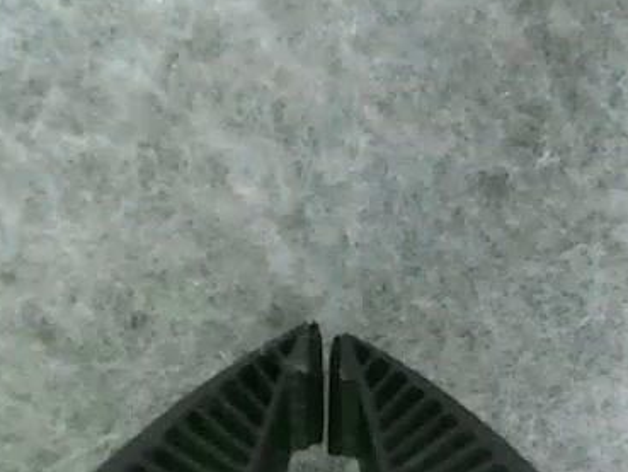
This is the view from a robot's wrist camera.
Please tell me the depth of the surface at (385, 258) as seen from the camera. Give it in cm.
Roughly 13.4 cm.
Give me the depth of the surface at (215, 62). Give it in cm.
Somewhere near 12.8 cm.
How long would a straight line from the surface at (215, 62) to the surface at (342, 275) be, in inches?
My estimate is 1.6 in.
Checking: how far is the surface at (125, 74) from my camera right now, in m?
The camera is 0.126 m from the surface at (125, 74).
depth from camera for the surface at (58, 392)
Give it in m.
Depth: 0.125 m.
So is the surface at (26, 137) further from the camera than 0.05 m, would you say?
yep
